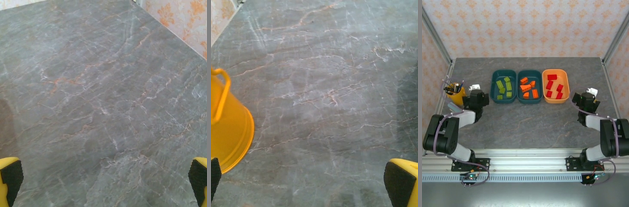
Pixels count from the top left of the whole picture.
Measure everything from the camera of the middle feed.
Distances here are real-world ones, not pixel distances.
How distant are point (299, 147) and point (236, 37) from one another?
23.2 centimetres

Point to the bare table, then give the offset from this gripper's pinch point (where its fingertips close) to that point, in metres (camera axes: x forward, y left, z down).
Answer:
(336, 86), offset (0.112, -0.033, -0.055)

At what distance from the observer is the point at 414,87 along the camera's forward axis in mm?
192

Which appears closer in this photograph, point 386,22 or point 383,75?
point 383,75

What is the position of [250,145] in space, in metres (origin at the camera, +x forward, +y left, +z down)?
(0.176, 0.069, 0.046)

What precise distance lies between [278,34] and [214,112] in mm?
196

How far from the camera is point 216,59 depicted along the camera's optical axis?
262mm

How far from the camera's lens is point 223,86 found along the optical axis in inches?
5.48

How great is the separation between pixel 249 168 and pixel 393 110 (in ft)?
0.521

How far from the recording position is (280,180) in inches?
6.16

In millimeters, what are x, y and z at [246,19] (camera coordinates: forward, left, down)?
(312, 130, -159)

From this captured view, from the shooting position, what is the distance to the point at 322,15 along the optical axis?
28.4cm

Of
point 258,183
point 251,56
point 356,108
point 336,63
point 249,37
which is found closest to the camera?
point 258,183

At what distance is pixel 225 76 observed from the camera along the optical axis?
13.4cm

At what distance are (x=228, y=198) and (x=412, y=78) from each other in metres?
0.229

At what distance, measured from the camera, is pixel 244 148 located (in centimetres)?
16.8

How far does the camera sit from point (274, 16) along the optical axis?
304 mm

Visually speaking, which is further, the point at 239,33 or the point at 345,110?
the point at 239,33
